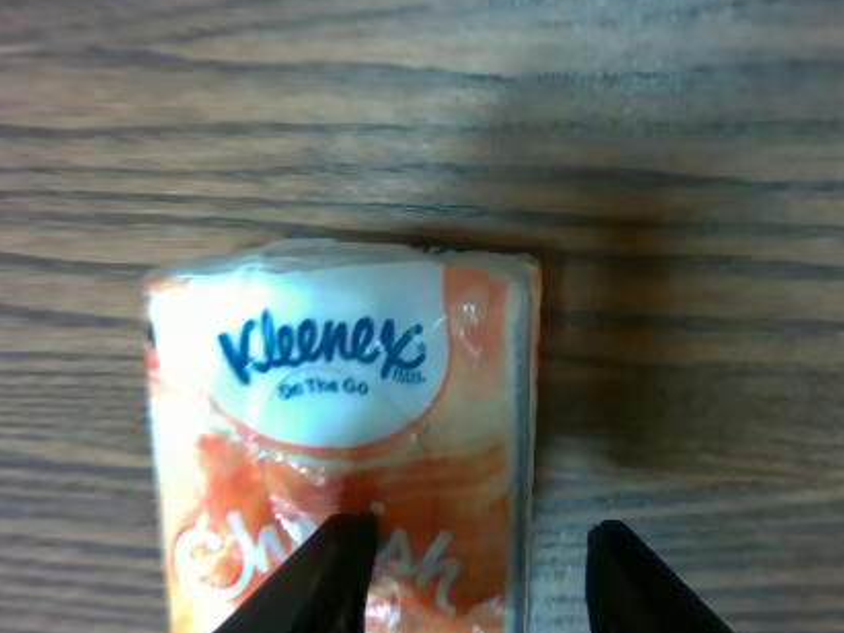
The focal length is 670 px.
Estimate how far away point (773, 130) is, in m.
0.098
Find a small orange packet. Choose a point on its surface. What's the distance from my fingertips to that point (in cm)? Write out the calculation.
Where the fingertips would meet: at (481, 552), depth ≈ 9.5 cm
Small orange packet: at (346, 352), depth ≈ 8.7 cm
Ahead = object depth - fingertip depth = 8.7 - 9.5 = -0.8 cm
Right of the fingertips ≈ -1.8 cm
Down from the fingertips ≈ -2.9 cm
Distance = sqrt(ahead^2 + right^2 + down^2) = sqrt((-0.8)^2 + (-1.8)^2 + (-2.9)^2) = 3.5 cm
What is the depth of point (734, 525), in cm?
11.1
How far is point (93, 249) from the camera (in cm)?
11.4
